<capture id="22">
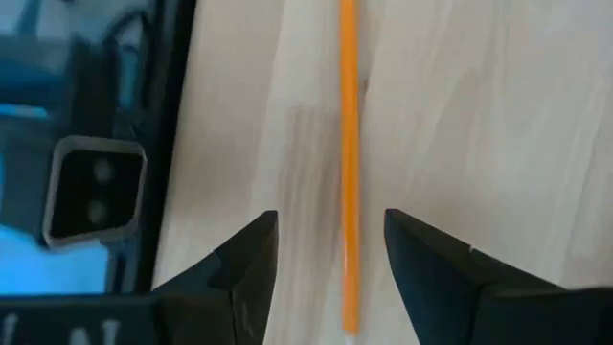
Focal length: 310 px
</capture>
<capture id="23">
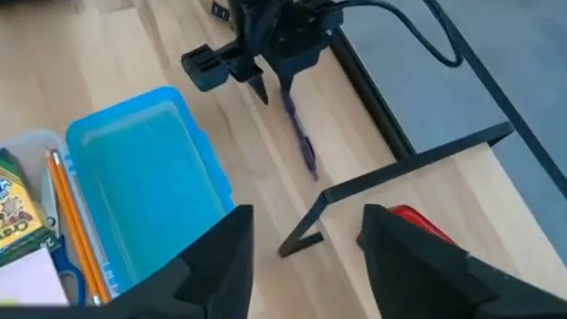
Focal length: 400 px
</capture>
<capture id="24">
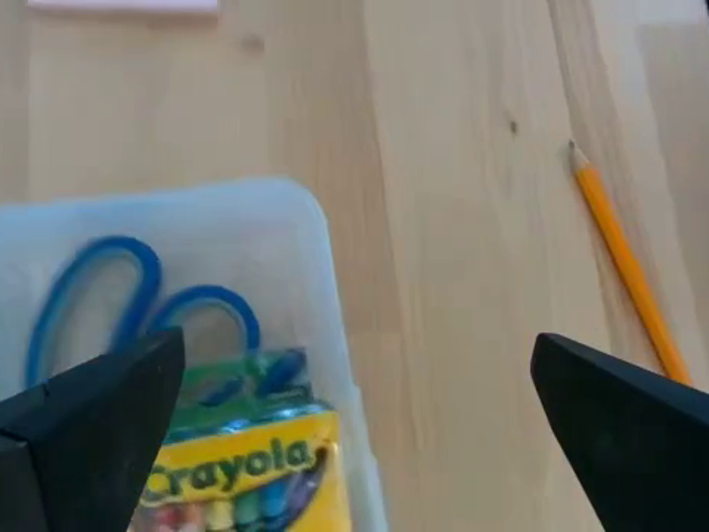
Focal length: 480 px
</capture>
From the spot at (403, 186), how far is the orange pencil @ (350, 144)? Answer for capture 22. About 0.031 metres, straight-line.
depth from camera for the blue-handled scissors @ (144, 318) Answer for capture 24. Around 0.168 metres.
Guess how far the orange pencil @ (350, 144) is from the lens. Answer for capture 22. Approximately 0.143 metres.
